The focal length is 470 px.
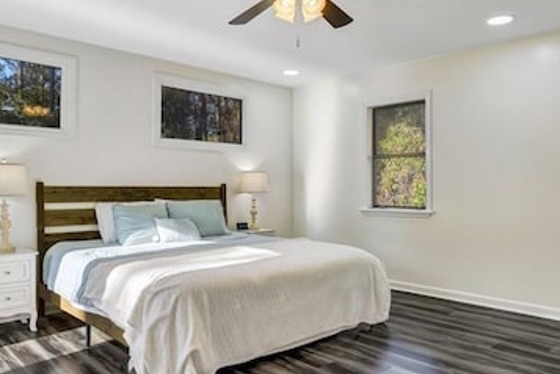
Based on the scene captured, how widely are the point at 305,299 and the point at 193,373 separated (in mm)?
982

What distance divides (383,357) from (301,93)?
4.06 meters

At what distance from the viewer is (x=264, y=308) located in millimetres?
3106

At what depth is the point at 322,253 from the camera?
378 cm

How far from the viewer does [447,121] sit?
4.87 meters

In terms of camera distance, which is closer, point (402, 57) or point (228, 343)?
point (228, 343)

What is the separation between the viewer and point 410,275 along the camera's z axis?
521 centimetres

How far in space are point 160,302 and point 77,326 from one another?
183 centimetres

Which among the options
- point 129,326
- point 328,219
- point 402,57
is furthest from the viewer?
point 328,219

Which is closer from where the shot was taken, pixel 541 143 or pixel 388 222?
pixel 541 143

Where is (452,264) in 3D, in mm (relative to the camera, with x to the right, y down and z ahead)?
(1821, 813, 4843)

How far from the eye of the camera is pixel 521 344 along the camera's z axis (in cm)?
348

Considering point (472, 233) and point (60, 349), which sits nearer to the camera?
point (60, 349)

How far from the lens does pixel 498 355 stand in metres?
3.26

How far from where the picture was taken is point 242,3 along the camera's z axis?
3548mm

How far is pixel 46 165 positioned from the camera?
4.42 m

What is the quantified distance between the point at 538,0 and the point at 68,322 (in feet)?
15.4

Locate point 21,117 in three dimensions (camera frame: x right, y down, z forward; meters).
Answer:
(-2.35, -0.64, 4.30)

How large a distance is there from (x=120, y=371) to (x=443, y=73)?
4.11 meters

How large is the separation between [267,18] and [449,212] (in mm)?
2726

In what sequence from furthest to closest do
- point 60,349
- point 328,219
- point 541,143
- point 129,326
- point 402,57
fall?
point 328,219
point 402,57
point 541,143
point 60,349
point 129,326

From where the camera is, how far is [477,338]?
3.63 metres

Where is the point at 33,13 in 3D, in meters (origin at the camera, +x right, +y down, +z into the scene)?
(-2.01, -1.42, 3.85)
